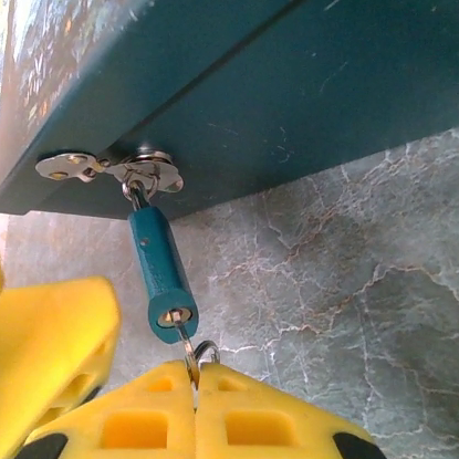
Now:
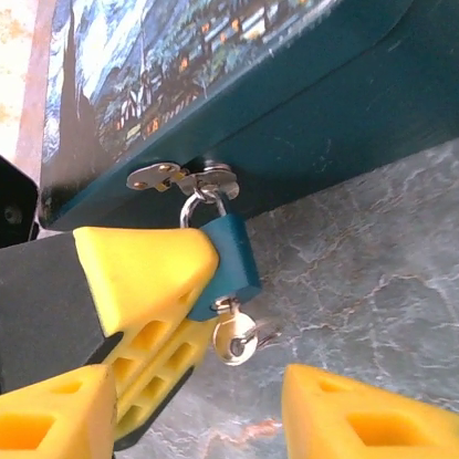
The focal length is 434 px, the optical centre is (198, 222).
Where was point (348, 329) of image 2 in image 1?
[334, 333]
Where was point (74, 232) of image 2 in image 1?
moved
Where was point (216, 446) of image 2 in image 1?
out of view
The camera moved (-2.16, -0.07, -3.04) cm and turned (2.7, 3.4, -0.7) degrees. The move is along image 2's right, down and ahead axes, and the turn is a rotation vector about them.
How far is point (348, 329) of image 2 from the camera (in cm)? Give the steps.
Same point in image 1: (334, 333)
Lens distortion: small
With the camera's turn undone = (334, 333) rotated by (-2.7, -3.4, 0.7) degrees = (306, 355)
Disparity in x = 306 - 348 = -42 px
Pixels from centre = 306 - 198 = 108 px
Depth = (focal length * move right - pixels from centre * move ahead) / disparity = (434 * (-2.16) - 108 * (-3.04)) / (-42) = (-937.44 - (-328.32)) / (-42) = -609.12 / (-42) = 14.5 cm
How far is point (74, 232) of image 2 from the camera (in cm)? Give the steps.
Same point in image 1: it moved, so can't triangulate
Depth: about 12.4 cm
